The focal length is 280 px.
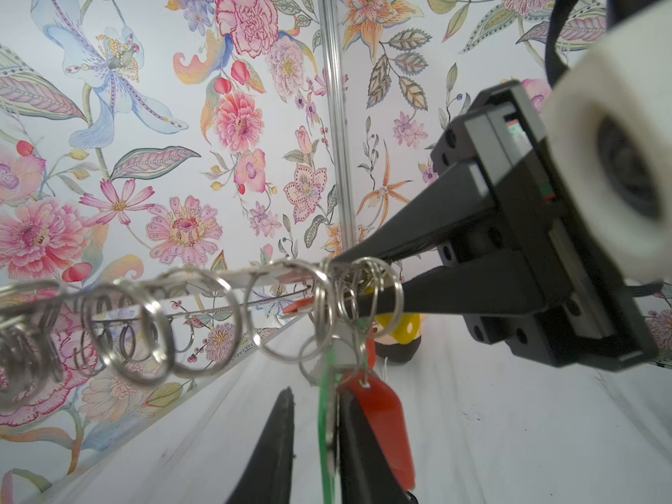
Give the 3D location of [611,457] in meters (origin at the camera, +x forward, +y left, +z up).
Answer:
(0.395, -0.350, -0.245)

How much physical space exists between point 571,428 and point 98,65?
2.876 feet

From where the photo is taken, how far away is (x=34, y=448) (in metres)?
0.409

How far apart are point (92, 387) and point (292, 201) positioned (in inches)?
21.73

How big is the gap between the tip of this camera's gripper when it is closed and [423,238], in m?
0.070

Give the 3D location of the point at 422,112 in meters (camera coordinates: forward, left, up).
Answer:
(0.700, -0.209, 0.319)

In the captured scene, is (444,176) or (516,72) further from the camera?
(516,72)

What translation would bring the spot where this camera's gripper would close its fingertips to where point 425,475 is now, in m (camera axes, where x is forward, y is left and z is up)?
(0.293, -0.123, -0.225)

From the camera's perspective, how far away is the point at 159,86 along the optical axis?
489 mm

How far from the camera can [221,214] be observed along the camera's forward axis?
61.6cm

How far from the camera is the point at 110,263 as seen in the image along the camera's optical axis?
1.531 feet

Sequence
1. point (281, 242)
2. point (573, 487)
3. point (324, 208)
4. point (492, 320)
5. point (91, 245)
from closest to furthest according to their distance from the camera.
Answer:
1. point (492, 320)
2. point (573, 487)
3. point (91, 245)
4. point (281, 242)
5. point (324, 208)

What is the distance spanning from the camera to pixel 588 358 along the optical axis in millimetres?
108

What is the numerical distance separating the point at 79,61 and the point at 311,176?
0.524 metres

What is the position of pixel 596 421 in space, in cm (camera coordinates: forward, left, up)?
(43.9, -37.0, -22.7)

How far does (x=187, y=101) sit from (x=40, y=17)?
21.1 centimetres

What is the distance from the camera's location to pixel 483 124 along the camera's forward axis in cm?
10.8

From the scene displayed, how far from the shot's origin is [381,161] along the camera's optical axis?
2.642 ft

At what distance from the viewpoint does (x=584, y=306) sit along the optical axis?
103 mm

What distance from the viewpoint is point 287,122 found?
71.9cm

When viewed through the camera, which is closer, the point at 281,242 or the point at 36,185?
the point at 36,185

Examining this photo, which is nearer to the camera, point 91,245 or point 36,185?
point 36,185

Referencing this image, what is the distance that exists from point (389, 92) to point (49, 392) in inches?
35.12

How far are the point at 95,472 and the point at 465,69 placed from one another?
96.6 centimetres

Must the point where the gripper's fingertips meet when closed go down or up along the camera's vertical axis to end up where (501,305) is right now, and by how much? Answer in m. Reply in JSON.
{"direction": "up", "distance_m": 0.032}

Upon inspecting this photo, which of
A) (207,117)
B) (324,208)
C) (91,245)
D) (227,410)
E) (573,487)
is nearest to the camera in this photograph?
(573,487)

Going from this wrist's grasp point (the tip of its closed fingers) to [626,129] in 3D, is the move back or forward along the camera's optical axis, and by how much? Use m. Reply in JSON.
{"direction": "back", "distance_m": 0.041}
